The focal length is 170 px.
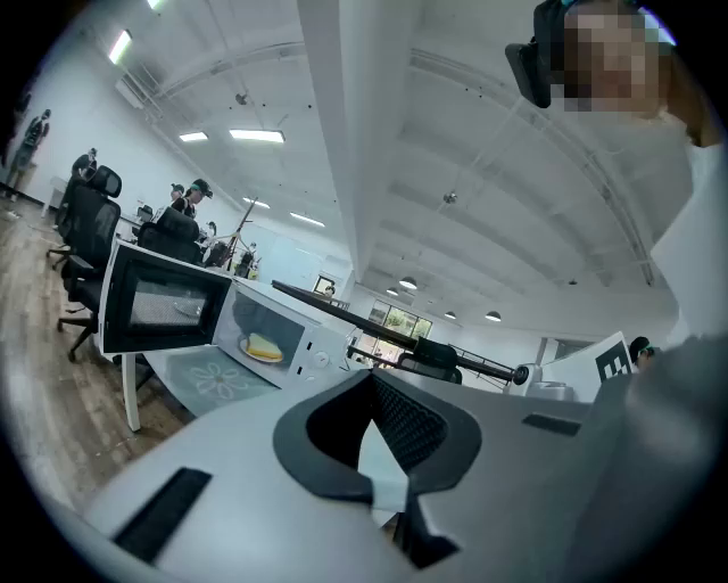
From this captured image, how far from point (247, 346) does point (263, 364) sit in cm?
7.8

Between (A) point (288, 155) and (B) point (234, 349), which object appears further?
(A) point (288, 155)

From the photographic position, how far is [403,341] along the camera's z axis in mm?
1134

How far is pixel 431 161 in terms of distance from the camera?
2169 millimetres

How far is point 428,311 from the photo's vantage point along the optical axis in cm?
576.0

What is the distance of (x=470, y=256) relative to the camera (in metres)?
3.77

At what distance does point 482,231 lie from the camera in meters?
3.03

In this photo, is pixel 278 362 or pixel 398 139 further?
pixel 398 139

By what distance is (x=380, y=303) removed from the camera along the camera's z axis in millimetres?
5606

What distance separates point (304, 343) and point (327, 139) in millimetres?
1464

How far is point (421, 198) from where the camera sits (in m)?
3.02

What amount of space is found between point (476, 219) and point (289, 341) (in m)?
3.62

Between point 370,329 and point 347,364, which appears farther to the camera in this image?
point 370,329

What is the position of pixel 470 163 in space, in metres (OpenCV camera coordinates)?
(1.491, -1.776, 1.908)

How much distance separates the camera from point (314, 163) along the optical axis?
9.437ft

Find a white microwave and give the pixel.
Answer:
(305, 328)

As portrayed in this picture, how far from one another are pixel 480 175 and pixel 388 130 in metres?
1.50

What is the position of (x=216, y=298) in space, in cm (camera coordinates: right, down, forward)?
(-46.0, 3.4, 43.2)
